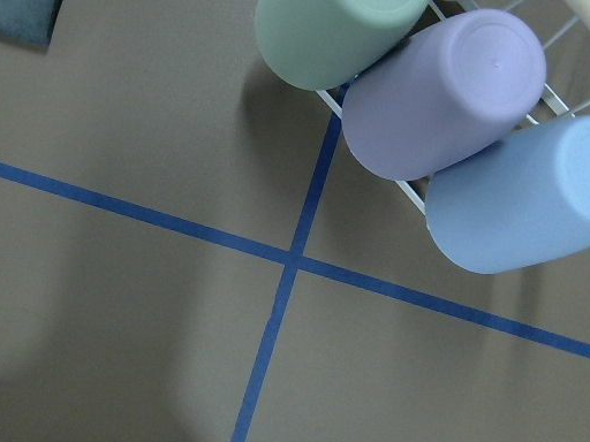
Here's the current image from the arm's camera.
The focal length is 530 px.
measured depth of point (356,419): 39 cm.
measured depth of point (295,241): 39 cm.
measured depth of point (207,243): 38 cm.
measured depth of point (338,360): 39 cm.
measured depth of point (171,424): 38 cm.
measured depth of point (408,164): 30 cm.
